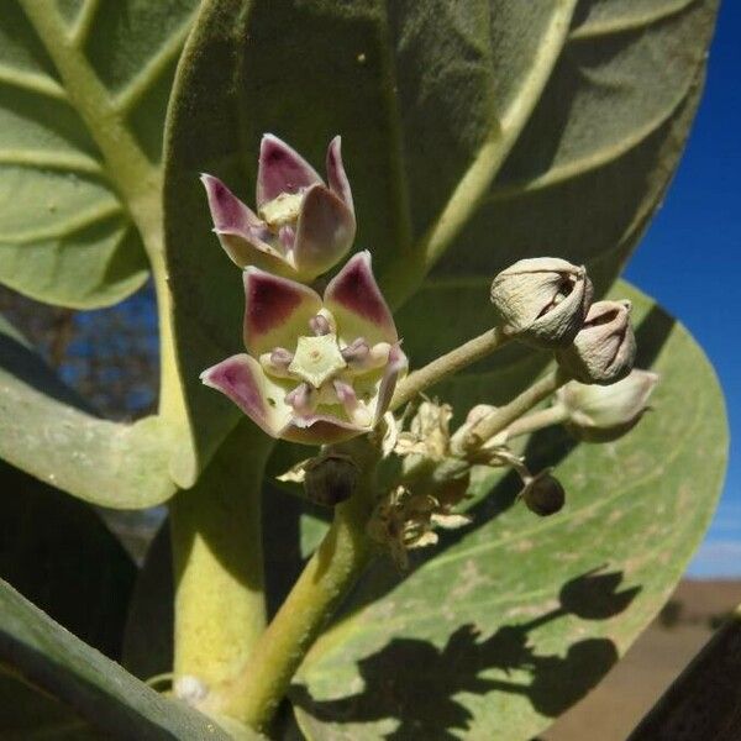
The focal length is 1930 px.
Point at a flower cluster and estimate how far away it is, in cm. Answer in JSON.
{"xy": [364, 361], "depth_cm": 24.5}
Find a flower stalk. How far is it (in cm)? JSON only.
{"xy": [301, 615], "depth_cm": 25.1}
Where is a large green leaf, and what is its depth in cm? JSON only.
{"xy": [531, 577], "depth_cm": 31.4}
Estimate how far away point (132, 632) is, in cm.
33.3
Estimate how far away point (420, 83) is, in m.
0.262
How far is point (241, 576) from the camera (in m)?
0.283
